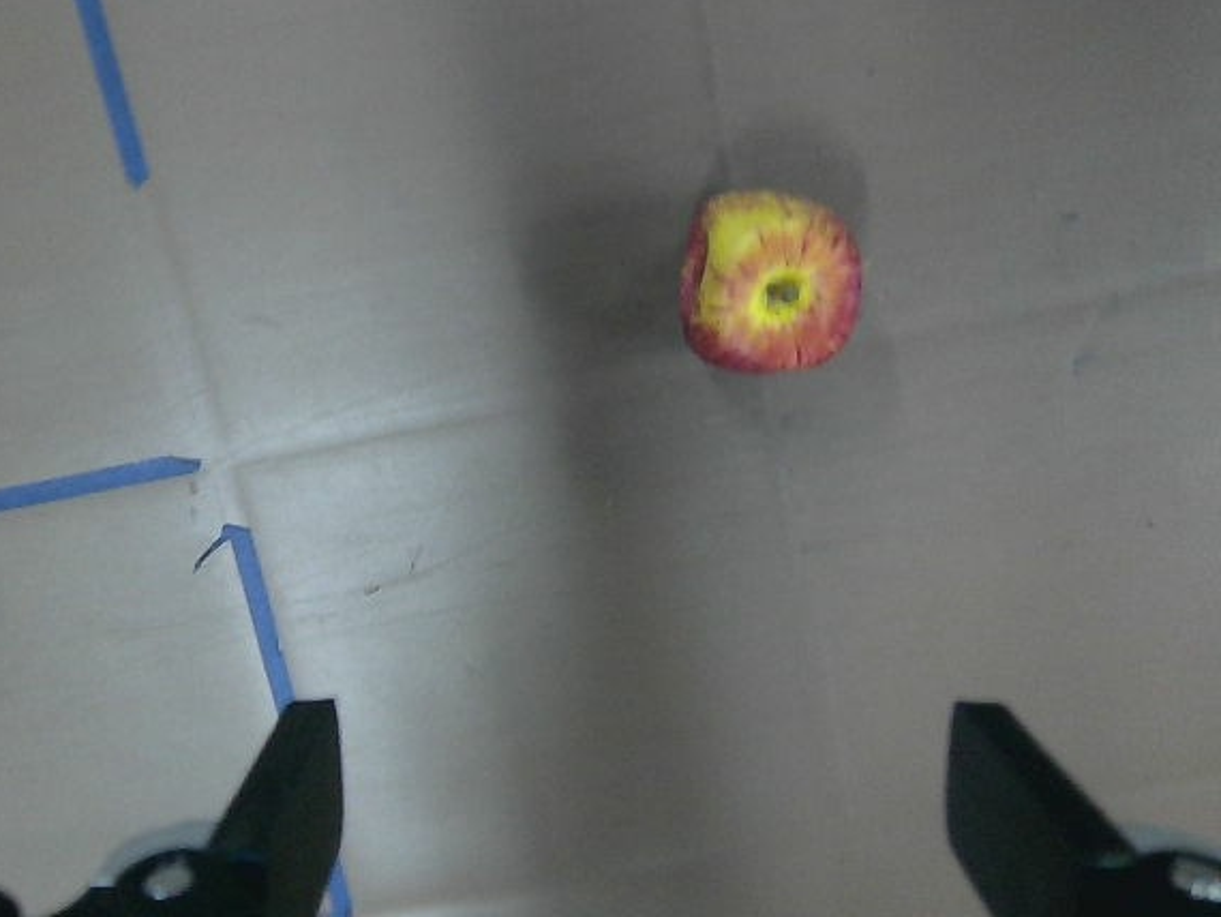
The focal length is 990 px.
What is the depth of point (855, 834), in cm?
46.4
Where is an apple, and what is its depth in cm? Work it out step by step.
Position in the image: (772, 264)
Edge pixels: (770, 191), (770, 371)
Apparent size = 371 - 191 = 180 px
Physical size ≈ 6.5 cm
Distance = focal length * physical size / apparent size = 990 * 6.5 / 180 = 35.8 cm
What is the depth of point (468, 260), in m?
0.414
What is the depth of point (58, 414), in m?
0.428
